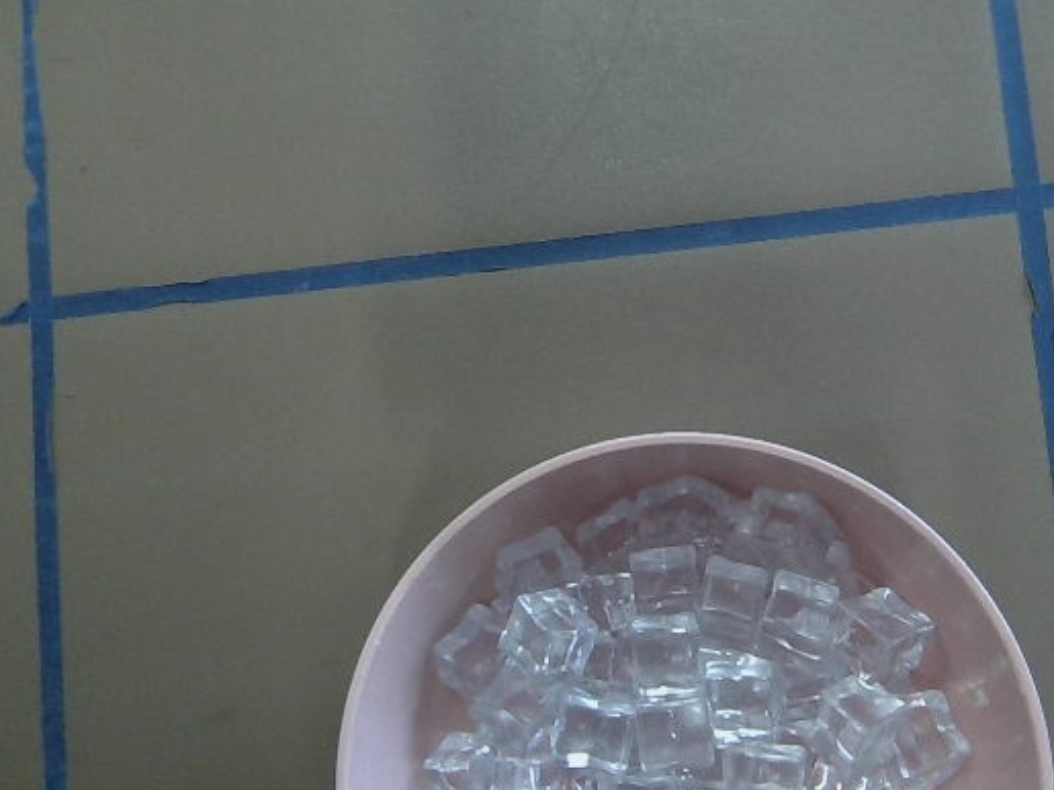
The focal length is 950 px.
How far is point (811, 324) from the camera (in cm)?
37.3
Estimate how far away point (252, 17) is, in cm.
40.2
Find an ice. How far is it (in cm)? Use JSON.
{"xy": [449, 764], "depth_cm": 32.2}
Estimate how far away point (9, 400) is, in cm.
39.6
